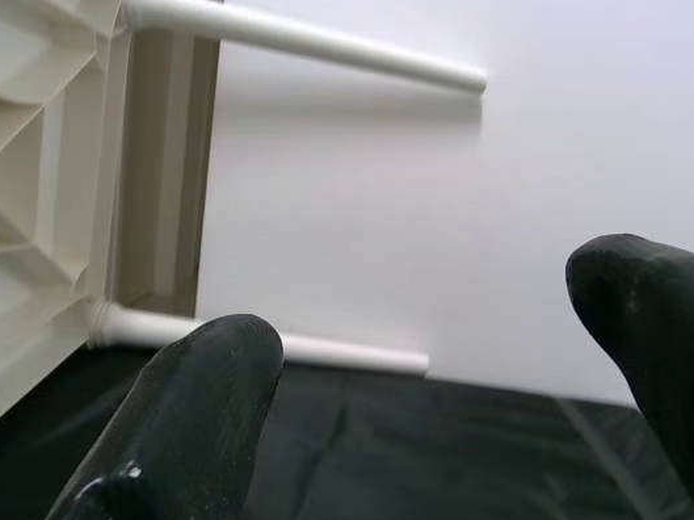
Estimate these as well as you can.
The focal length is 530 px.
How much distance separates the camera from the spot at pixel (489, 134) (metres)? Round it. 0.55 metres.
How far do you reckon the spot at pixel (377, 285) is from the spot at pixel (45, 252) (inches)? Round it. 12 inches.
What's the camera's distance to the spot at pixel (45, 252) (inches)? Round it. 15 inches.
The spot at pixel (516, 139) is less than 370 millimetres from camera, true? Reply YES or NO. NO.
